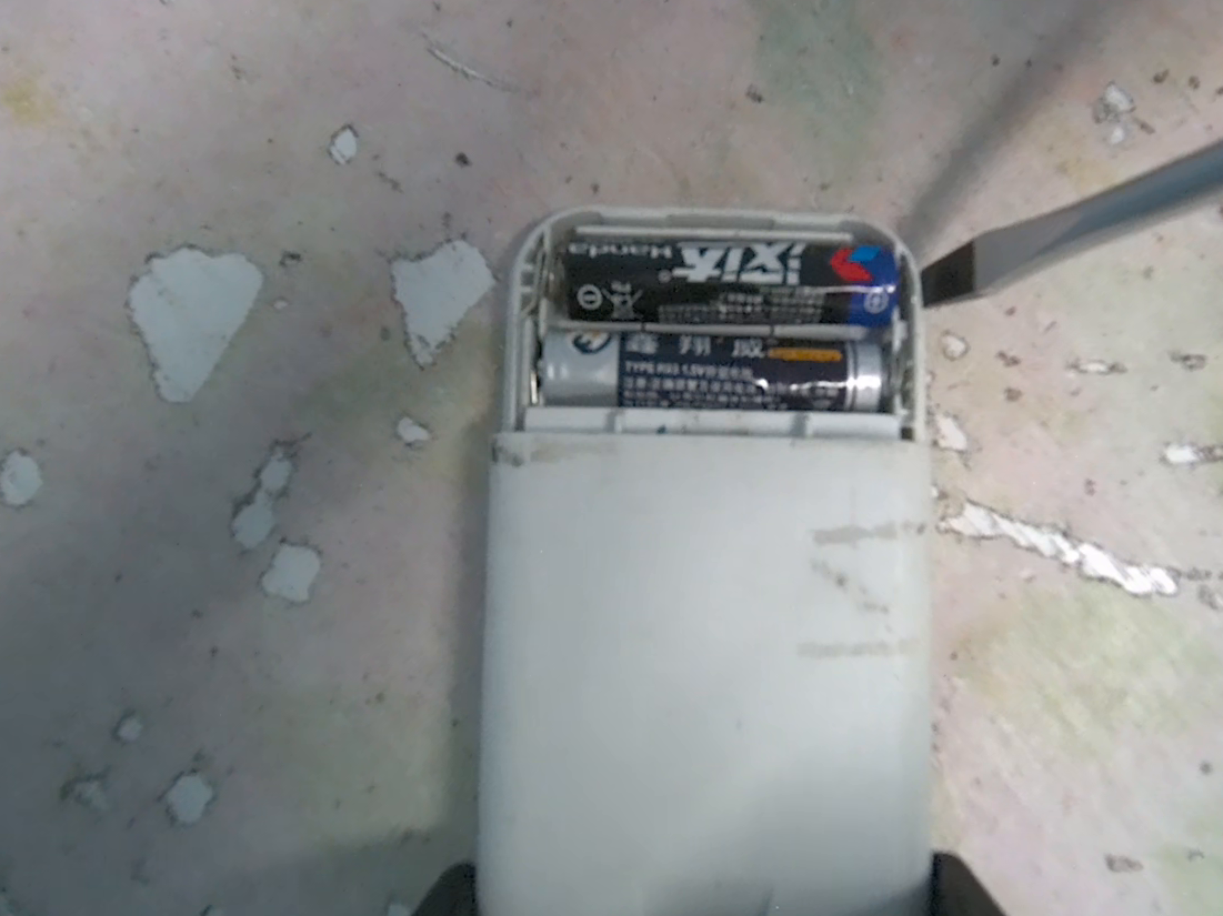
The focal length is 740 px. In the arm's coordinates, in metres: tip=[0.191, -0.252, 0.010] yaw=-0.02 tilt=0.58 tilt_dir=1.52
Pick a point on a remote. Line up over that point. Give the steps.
Remote: at (705, 656)
Spot straight below the gripper: (689, 893)
Error right in the image ≈ 0.001 m
Error up in the image ≈ 0.029 m
Image right, in the arm's axes = (cos(yaw), sin(yaw)) = (cos(-0.02), sin(-0.02)) = (1.000, -0.020)
Image up, in the arm's axes = (-sin(yaw), cos(yaw)) = (0.020, 1.000)
Move = error right × image right + error up × image up = 0.001 × (1.000, -0.020) + 0.029 × (0.020, 1.000) = (0.002, 0.029) m
Target = tip + move = (0.191, -0.252) + (0.002, 0.029) = (0.193, -0.223) m
Length of the move = √(0.002² + 0.029²) = 0.029 m
Lined up before the move (within 0.02 m)? 0.029 ≥ 0.02, so no
